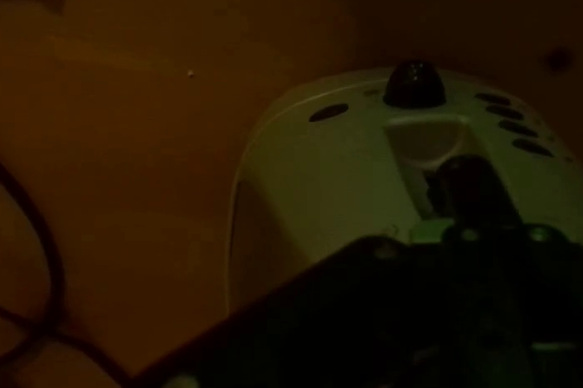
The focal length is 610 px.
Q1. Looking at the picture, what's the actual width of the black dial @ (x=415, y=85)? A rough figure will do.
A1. Somewhere near 1 in.

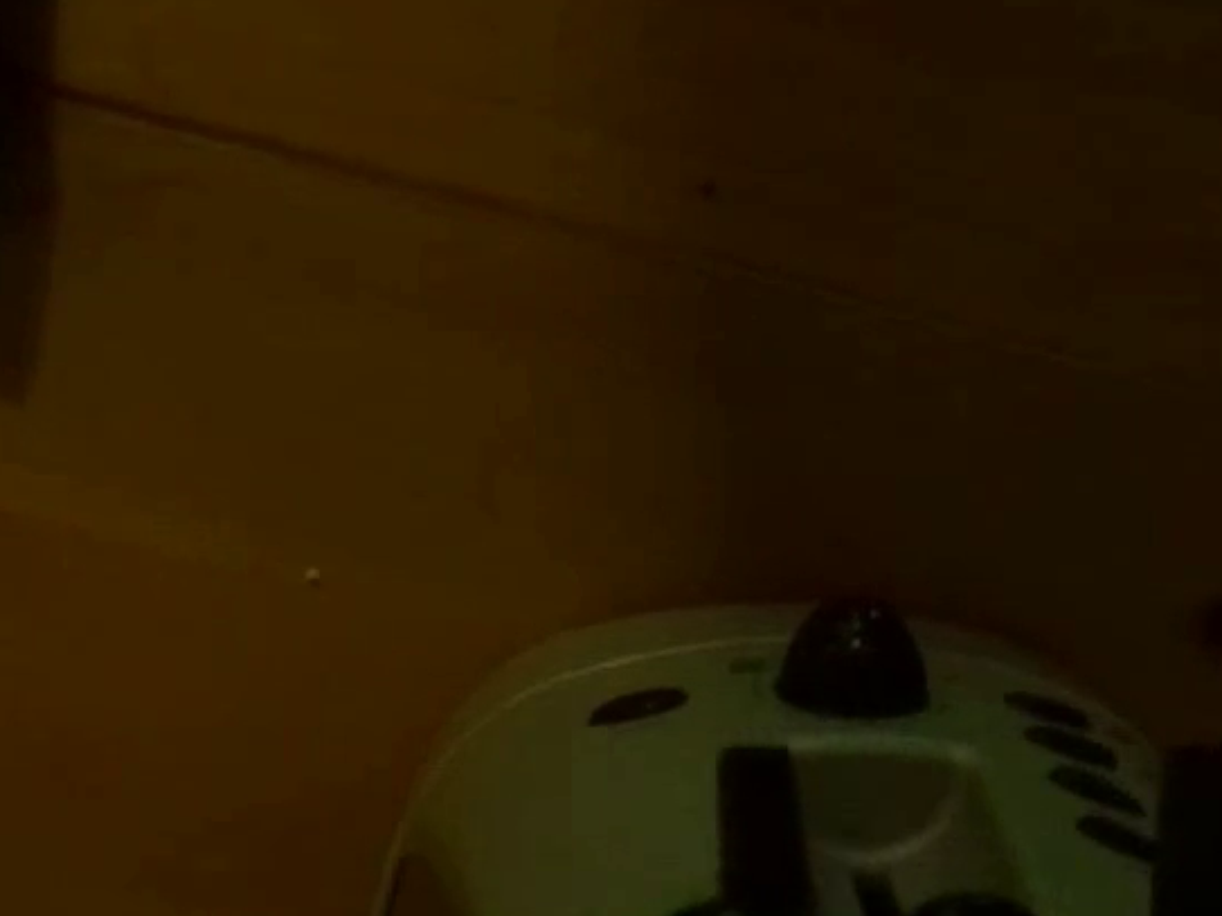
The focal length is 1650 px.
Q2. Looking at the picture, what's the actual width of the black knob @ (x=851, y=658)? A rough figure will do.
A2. Somewhere near 1 in.

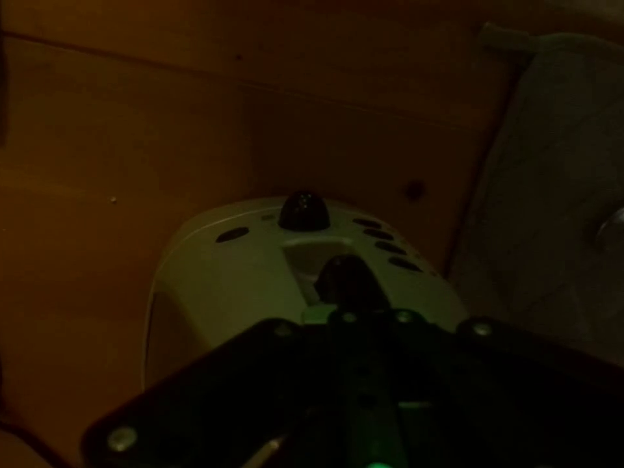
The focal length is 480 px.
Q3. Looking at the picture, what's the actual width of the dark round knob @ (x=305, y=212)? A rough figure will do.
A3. Somewhere near 1 in.

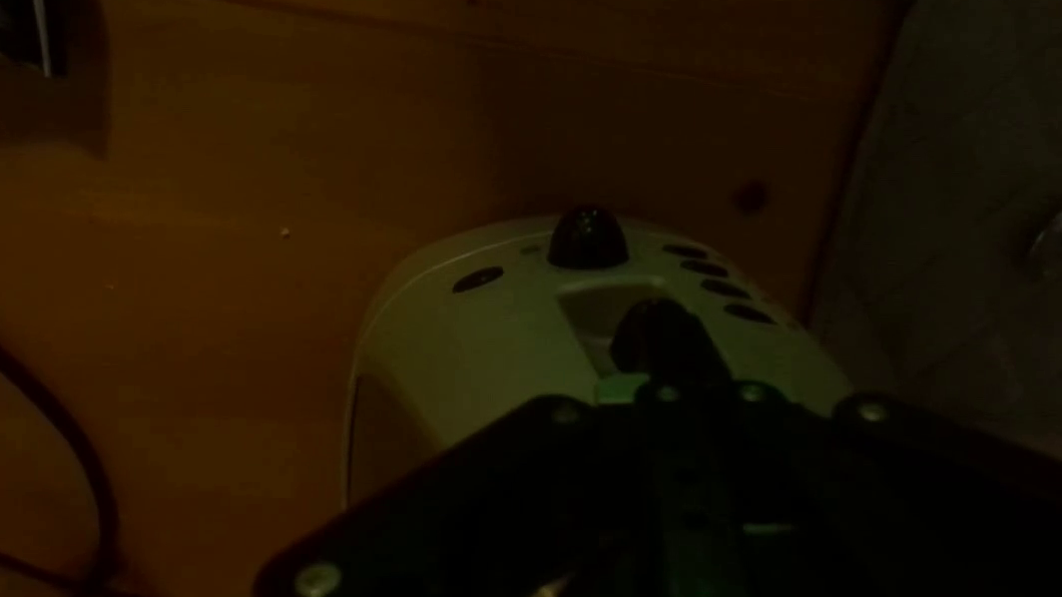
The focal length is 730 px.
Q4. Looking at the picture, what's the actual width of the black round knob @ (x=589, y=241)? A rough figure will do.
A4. Somewhere near 1 in.

